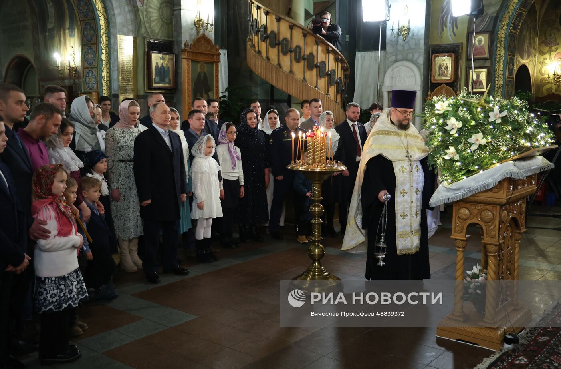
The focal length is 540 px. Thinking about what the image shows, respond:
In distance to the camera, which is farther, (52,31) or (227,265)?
(52,31)

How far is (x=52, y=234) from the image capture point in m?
3.41

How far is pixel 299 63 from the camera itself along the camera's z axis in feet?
34.7

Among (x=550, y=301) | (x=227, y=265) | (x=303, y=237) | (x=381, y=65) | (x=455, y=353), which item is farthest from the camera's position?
(x=381, y=65)

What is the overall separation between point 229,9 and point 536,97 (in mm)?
8538

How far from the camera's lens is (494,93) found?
404 centimetres

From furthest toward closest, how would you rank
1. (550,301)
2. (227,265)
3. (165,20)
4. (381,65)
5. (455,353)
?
(381,65) → (165,20) → (227,265) → (550,301) → (455,353)

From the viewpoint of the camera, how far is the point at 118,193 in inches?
211

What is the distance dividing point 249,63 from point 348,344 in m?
7.76

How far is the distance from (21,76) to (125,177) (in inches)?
406

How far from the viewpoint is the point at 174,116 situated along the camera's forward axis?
19.4ft

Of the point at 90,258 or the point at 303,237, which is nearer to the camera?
the point at 90,258

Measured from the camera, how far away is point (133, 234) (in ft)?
17.9

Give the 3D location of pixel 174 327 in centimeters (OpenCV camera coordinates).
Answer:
(-80, 109, 411)

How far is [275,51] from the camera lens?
34.6 ft

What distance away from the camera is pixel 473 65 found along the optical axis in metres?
11.9

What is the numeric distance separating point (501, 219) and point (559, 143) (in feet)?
24.7

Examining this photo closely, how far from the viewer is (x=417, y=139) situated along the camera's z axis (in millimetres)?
4805

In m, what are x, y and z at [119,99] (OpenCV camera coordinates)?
(-2.91, -1.54, 9.76)

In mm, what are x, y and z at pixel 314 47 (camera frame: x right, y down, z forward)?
(677, -2719, 10688)

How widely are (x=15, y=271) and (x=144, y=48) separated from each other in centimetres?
730

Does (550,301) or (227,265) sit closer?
(550,301)

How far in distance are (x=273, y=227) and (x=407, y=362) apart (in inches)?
150
